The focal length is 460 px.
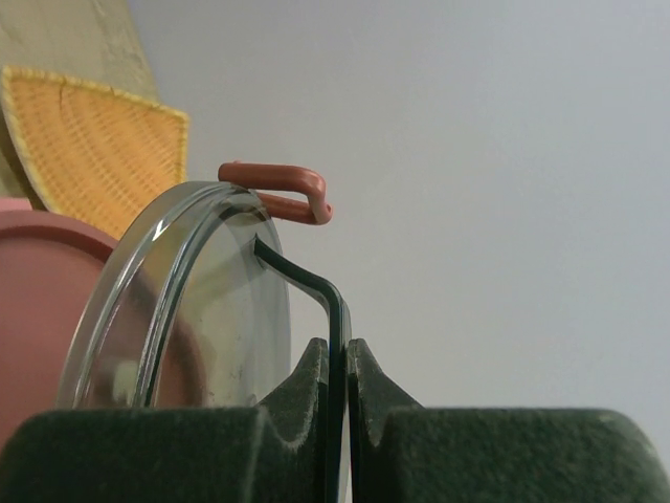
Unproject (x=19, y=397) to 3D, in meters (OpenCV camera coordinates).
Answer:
(-0.108, 0.050, 0.155)

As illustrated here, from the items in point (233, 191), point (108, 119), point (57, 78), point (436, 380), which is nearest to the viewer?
point (233, 191)

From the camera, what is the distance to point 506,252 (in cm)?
57.9

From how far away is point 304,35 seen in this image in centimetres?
62.6

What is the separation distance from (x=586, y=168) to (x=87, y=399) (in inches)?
23.86

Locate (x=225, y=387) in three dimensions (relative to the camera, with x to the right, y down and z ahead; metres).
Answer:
(-0.040, 0.050, 0.169)

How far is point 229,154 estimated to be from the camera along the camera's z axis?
2.133 feet

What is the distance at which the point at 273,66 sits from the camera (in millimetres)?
635

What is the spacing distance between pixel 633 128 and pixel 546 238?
0.17m

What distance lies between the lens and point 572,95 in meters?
0.56

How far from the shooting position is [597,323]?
561 millimetres

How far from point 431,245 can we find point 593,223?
0.658 feet

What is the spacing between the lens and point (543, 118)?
22.29 inches

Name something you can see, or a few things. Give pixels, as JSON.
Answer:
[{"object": "thin dark strip", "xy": [311, 282]}]

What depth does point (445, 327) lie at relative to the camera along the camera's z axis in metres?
0.59

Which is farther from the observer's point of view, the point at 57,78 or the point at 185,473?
the point at 57,78

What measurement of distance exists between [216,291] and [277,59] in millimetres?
560

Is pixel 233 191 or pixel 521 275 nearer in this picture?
pixel 233 191
